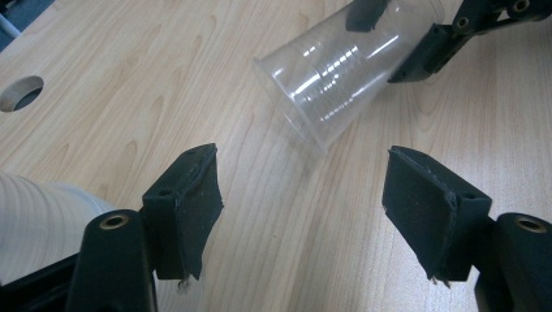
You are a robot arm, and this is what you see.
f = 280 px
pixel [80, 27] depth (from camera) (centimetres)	34
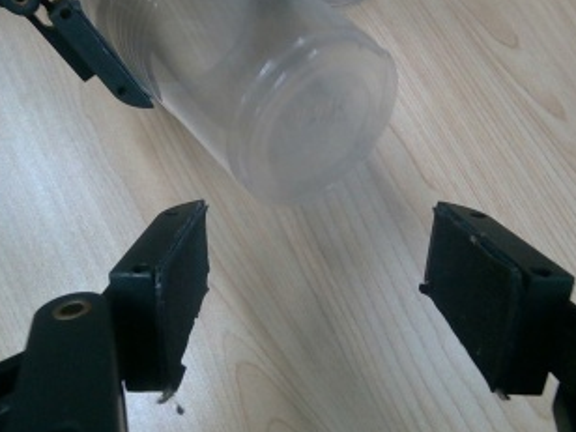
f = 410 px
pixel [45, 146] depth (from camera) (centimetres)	19
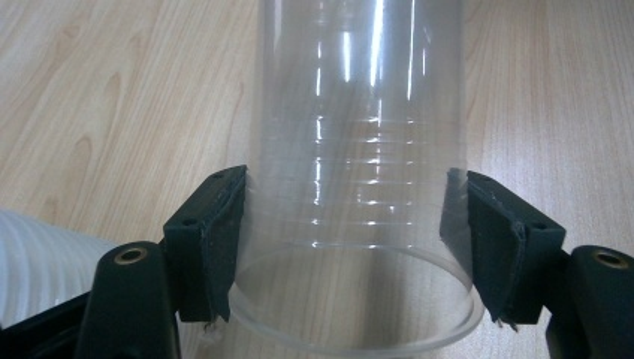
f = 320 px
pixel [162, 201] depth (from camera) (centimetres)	18
